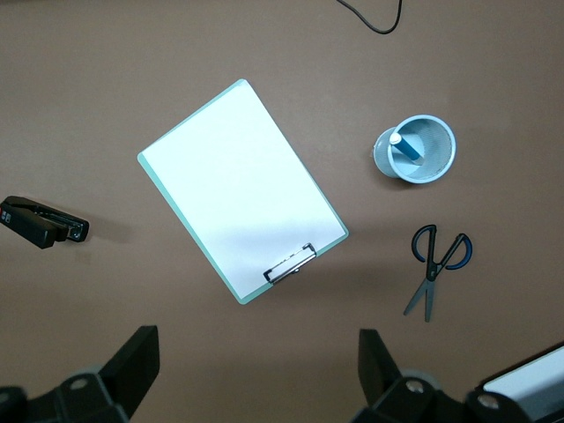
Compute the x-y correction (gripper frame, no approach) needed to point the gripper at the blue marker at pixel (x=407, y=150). right by 0.192 meters, then up by 0.111 meters
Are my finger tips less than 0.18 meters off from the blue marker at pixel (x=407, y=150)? no
